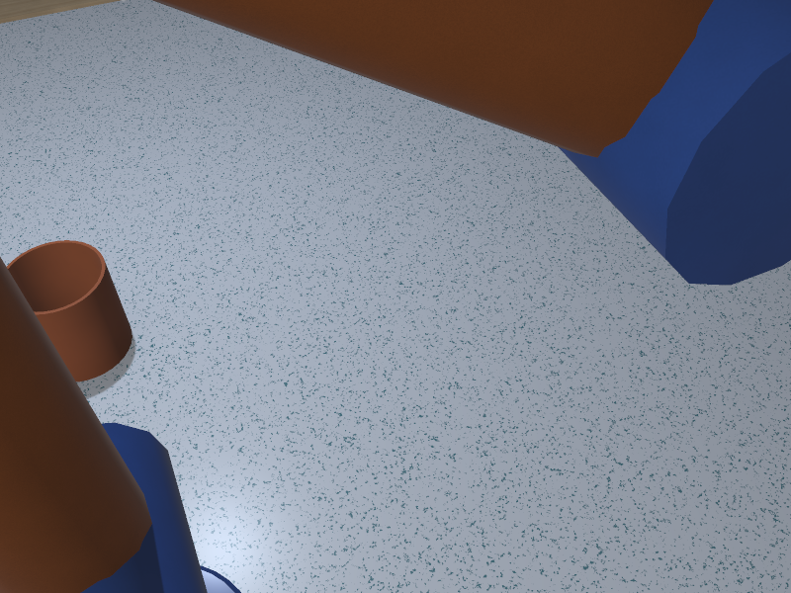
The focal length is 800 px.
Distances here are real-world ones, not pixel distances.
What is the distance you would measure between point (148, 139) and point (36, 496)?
74.3cm

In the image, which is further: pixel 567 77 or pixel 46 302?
pixel 46 302

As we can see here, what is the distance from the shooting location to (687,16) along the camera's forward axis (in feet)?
0.756

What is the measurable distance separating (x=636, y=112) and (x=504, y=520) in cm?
45.3

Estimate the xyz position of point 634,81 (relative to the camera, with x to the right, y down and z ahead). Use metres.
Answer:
(0.069, -0.062, 0.233)

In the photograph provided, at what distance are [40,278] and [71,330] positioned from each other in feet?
0.283

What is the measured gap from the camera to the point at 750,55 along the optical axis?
8.66 inches

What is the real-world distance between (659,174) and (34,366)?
0.748 ft

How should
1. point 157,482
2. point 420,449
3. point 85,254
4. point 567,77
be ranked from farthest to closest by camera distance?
point 85,254 > point 420,449 > point 157,482 > point 567,77

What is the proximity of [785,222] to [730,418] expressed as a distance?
0.467m

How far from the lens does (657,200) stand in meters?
0.245

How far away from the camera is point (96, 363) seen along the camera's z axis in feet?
2.380

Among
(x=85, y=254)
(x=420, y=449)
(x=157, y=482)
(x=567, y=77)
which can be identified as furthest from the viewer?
(x=85, y=254)

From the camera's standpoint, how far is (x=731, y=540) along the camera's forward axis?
24.34 inches

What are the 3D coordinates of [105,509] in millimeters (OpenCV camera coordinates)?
(-129, 94, 356)

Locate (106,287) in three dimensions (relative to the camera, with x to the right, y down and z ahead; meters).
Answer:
(-0.253, -0.008, 0.701)

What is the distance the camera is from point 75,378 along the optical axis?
72.8 centimetres

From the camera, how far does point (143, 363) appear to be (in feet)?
2.449

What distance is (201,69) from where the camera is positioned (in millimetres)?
1095

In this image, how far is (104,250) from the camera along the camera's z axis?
85.2 cm

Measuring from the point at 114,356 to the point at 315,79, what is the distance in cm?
50.5

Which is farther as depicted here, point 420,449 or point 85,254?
point 85,254
